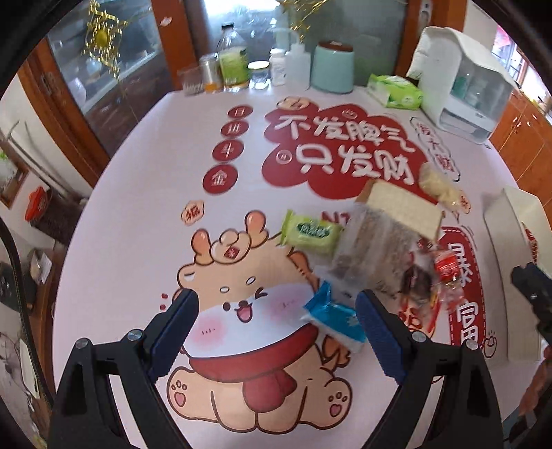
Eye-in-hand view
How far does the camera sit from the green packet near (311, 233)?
The distance from the camera to the green packet near (311, 233) is 23.1 cm.
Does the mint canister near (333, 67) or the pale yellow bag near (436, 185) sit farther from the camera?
From the camera's viewpoint, the farther of the mint canister near (333, 67) and the pale yellow bag near (436, 185) is the mint canister.
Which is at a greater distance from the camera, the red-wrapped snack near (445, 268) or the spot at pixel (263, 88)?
Checking the red-wrapped snack near (445, 268) against the spot at pixel (263, 88), the farther from the camera turns out to be the spot at pixel (263, 88).
